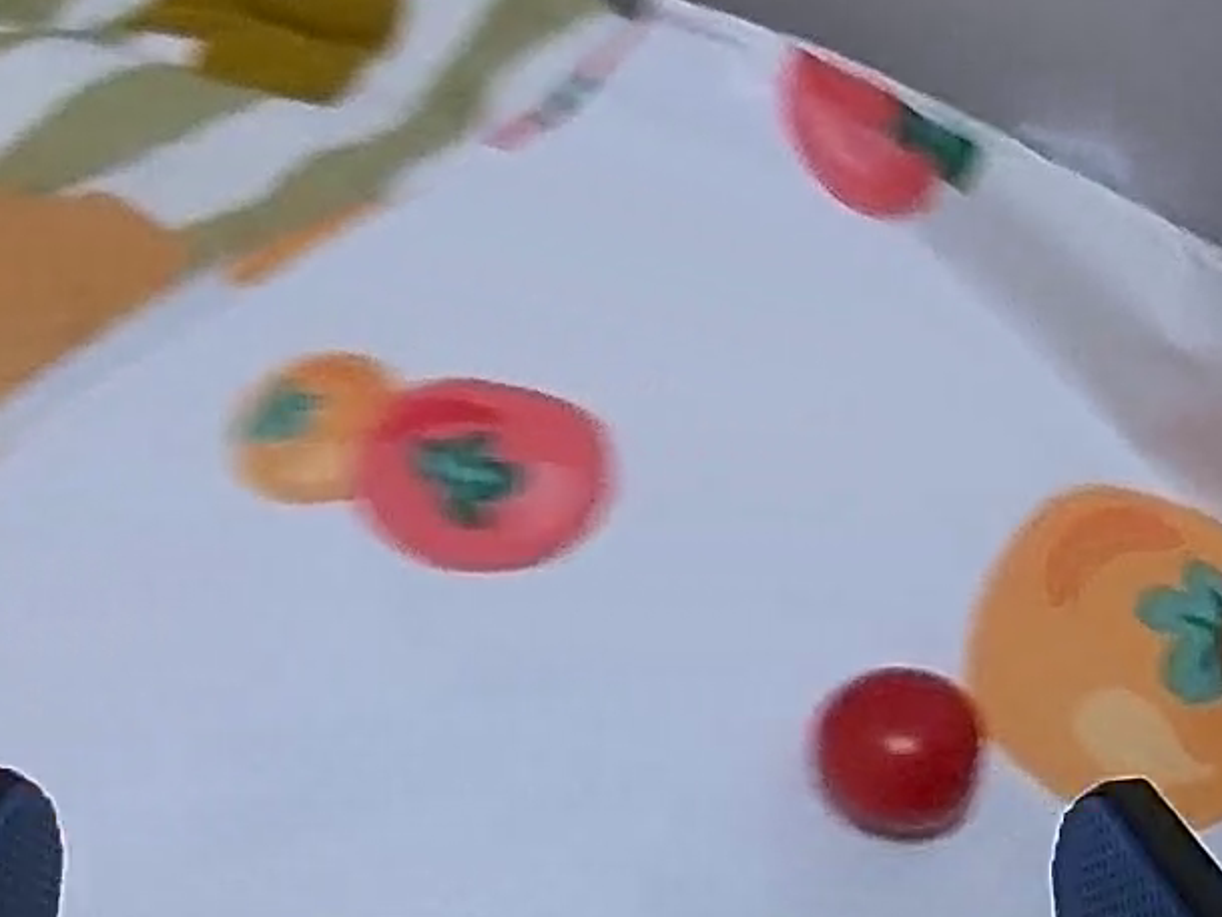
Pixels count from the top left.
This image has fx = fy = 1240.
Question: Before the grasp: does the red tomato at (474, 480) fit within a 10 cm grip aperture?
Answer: yes

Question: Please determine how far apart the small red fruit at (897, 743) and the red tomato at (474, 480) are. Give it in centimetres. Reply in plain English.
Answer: Somewhere around 12.1 cm.

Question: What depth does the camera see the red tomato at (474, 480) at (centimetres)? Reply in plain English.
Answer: Its depth is about 29.3 cm.

